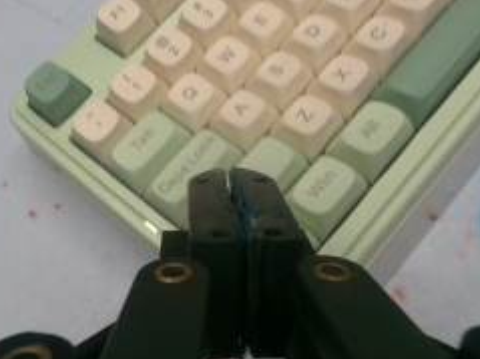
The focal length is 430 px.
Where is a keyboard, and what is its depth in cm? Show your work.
Position in the image: (302, 85)
Edges: (17, 128), (478, 128)
Apparent span = 478 - 17 = 461 px
Physical span ~ 16.4 cm
Distance from the camera = focal length * physical span / apparent span = 430 * 16.4 / 461 = 15.3 cm
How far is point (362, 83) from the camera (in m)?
0.136
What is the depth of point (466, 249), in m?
0.139
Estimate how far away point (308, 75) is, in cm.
14.5
